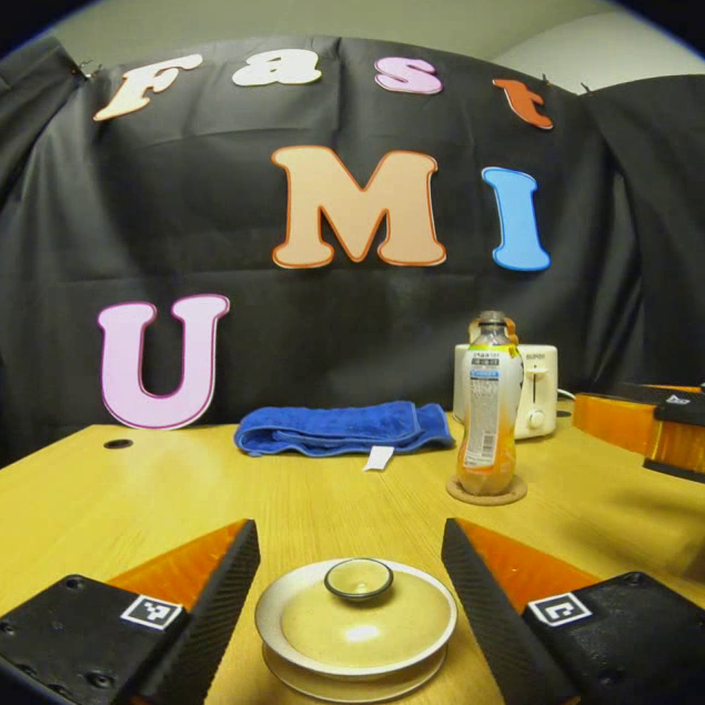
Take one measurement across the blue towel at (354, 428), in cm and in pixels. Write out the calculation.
Actual size ≈ 32.8 cm
Opposite edges: (235, 434), (446, 424)
Size in the image = √((446 − 235)² + (434 − 424)²) = 211 px
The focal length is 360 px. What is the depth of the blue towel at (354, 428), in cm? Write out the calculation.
Distance from the camera = focal length × actual size ÷ size in the image = 360 × 32.8 ÷ 211 = 56.0 cm
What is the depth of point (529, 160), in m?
0.629
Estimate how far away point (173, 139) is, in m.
0.569
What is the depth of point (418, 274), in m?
0.664
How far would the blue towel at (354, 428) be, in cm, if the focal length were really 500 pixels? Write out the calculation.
Distance from the camera = focal length × actual size ÷ size in the image = 500 × 32.8 ÷ 211 = 77.7 cm
